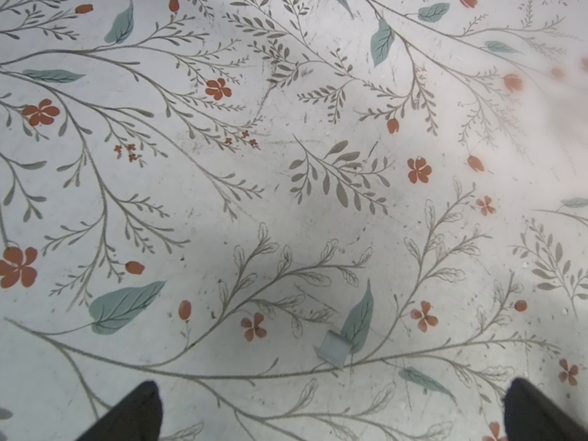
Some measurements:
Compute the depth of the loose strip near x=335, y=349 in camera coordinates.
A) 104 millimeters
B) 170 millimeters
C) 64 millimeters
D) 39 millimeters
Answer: B
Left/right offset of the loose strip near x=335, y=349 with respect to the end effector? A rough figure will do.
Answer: 3 millimeters right
